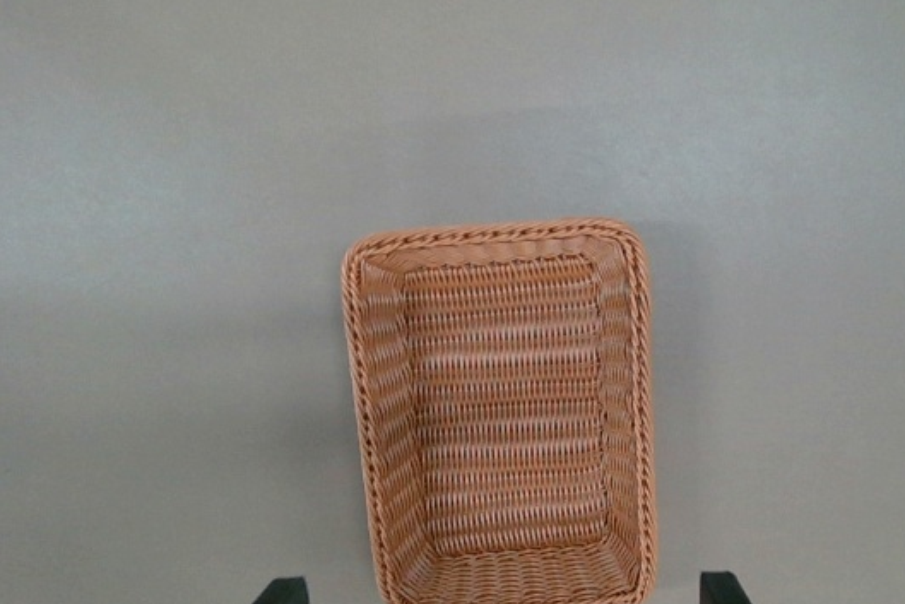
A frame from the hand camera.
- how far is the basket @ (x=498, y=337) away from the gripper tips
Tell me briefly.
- Straight-line range from the fingertips to the basket @ (x=498, y=337): 43.2 centimeters.
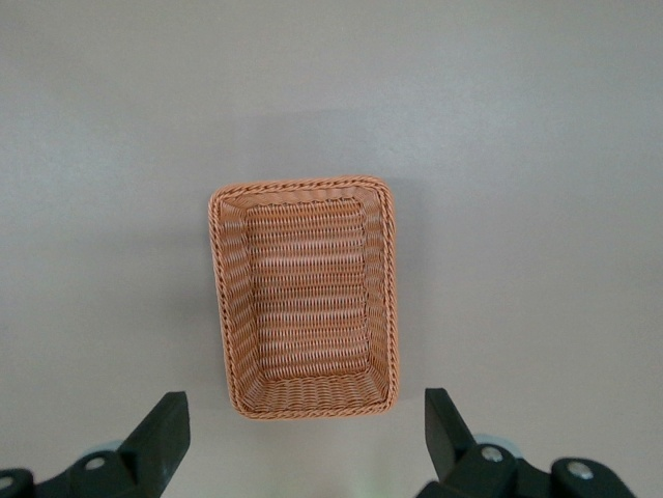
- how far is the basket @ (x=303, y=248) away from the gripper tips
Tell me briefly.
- Straight-line range from the fingertips to the basket @ (x=303, y=248): 43.3 centimeters.
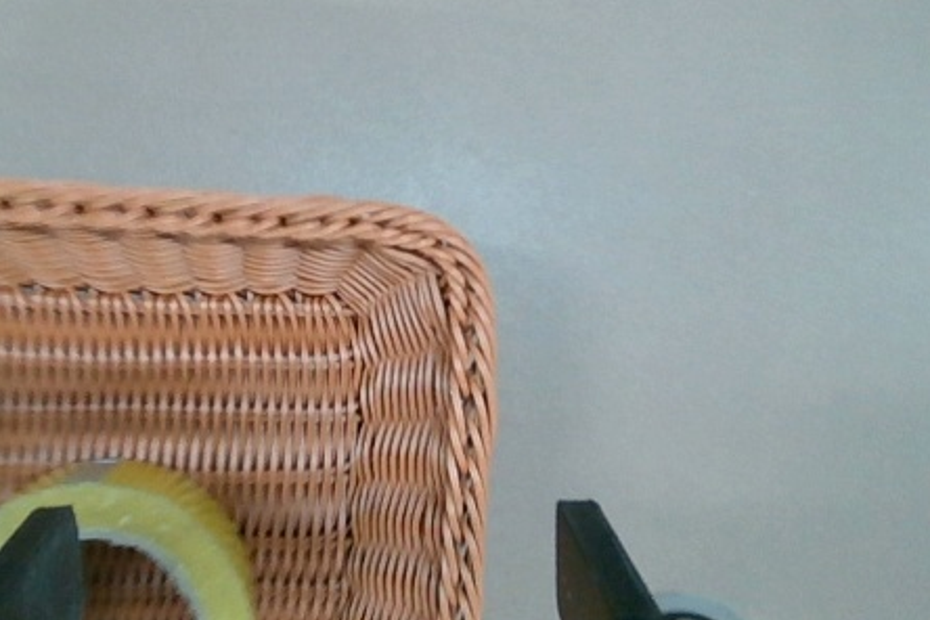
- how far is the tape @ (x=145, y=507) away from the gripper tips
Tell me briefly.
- Straight-line range from the fingertips to the tape @ (x=145, y=507): 12.7 centimeters.
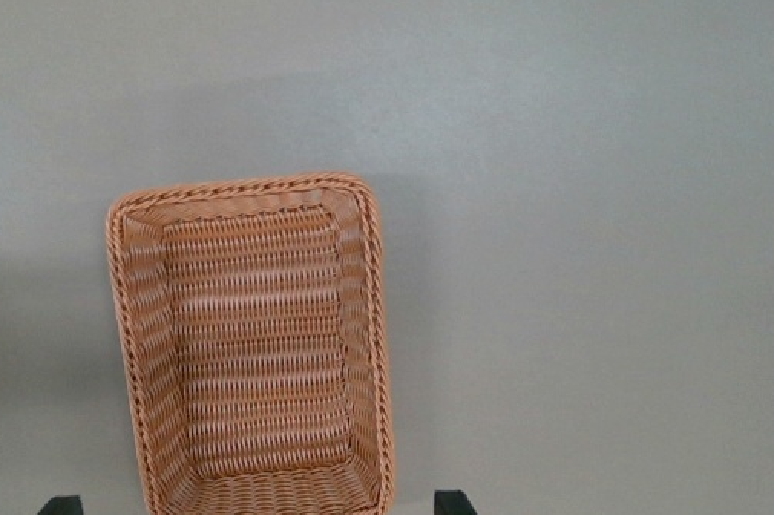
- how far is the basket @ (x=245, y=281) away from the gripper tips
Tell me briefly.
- Straight-line range from the fingertips to the basket @ (x=245, y=281): 43.3 centimeters.
